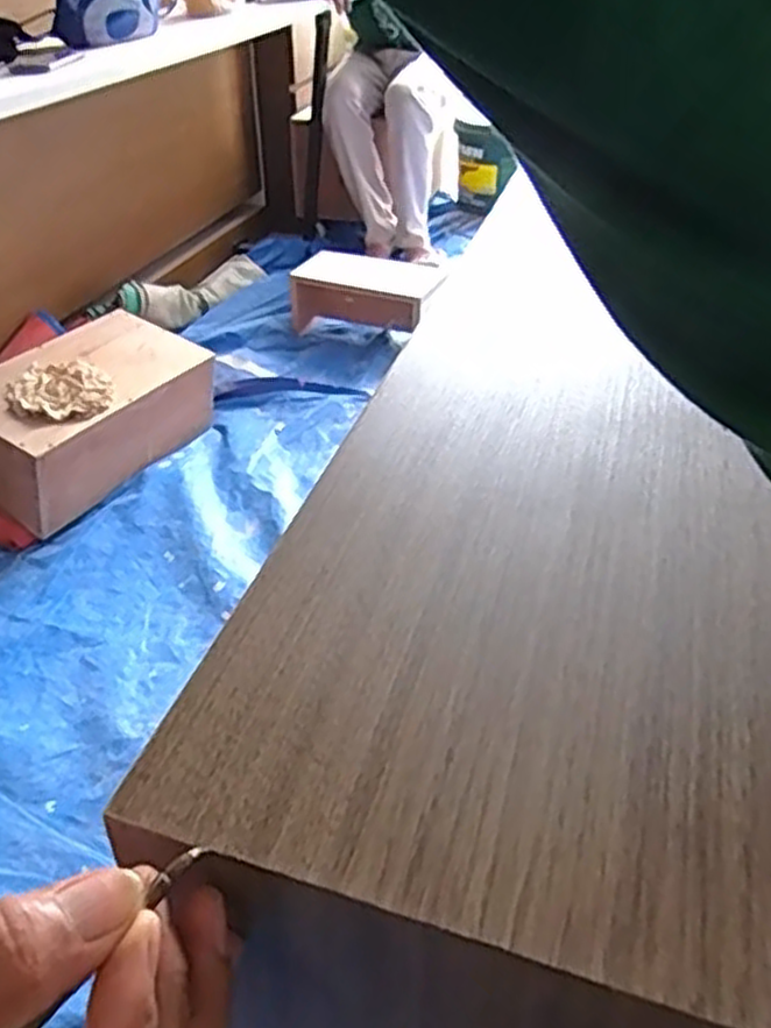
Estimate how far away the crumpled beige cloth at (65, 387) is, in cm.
163.4
